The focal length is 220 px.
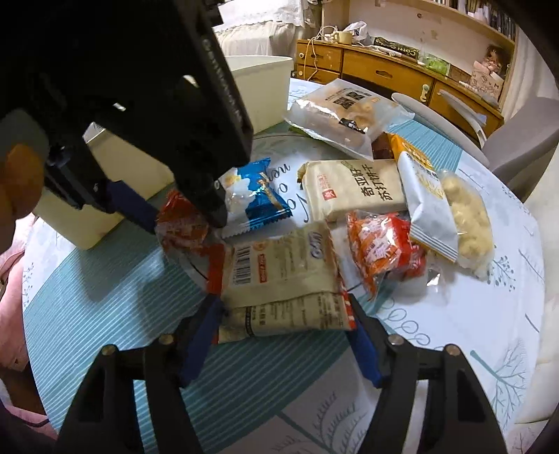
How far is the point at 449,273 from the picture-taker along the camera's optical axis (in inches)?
5.09

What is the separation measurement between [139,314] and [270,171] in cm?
16.3

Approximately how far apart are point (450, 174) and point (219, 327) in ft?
0.73

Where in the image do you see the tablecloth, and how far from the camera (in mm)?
[104,279], 134 mm

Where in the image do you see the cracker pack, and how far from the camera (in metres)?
(353, 190), 0.157 metres

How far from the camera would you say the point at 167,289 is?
0.429ft

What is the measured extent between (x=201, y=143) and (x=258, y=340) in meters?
0.10

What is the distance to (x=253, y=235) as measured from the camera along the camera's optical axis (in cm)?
15.2

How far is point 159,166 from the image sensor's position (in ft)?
0.53

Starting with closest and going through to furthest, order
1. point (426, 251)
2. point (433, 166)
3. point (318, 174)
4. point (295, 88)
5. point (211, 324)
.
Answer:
1. point (211, 324)
2. point (426, 251)
3. point (318, 174)
4. point (433, 166)
5. point (295, 88)

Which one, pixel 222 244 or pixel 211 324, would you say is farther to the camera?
pixel 222 244

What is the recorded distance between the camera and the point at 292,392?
0.10 metres

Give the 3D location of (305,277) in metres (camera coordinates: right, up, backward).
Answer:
(0.012, -0.018, -0.103)

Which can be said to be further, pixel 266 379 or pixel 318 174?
pixel 318 174

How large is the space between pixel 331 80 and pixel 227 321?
1.27 m

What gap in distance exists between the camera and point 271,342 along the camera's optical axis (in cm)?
11.3

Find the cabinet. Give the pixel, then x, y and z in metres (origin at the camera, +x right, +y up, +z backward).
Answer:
(388, 71), at (0.498, 0.782, -0.661)

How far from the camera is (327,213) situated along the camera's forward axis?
5.93 inches

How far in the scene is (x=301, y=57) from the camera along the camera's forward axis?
2.999ft

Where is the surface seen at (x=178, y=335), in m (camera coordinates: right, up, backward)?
(-0.042, -0.039, -0.074)

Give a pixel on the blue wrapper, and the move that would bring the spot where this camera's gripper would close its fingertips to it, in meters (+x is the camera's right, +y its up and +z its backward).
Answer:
(256,195), offset (-0.018, 0.068, -0.018)
